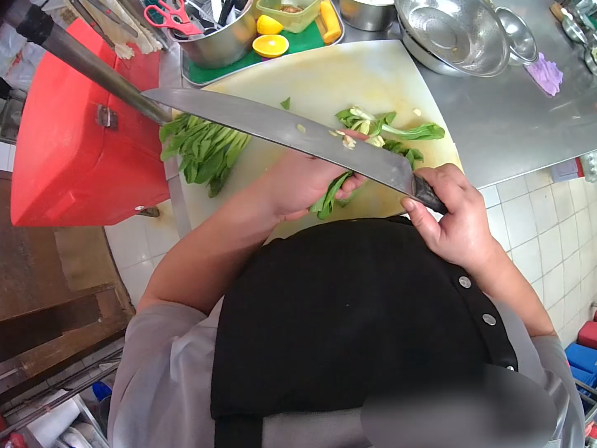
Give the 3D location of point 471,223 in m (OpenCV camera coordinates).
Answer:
(0.181, -0.002, 0.224)

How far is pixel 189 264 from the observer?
27.2cm

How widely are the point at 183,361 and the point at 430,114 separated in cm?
49.2

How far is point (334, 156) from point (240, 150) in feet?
0.750

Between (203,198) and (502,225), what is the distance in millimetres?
1544

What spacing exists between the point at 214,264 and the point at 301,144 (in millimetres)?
160

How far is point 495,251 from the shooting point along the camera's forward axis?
240 millimetres

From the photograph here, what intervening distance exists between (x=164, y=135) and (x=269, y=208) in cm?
30.6

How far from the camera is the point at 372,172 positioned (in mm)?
223

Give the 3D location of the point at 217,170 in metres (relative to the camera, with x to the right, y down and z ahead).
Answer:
(-0.131, -0.085, 0.387)

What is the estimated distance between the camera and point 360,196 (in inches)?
15.19

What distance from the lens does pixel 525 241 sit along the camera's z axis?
1.117 meters

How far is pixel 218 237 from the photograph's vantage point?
276 mm

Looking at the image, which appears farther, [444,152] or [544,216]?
[544,216]

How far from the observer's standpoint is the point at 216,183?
399 millimetres

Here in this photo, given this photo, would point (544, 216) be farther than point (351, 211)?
Yes

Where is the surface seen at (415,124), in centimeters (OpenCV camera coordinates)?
(19.8, -17.5, 38.1)

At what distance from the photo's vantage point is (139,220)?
49.51 inches

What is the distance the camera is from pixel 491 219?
116.5 cm

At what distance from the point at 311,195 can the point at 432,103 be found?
337 mm
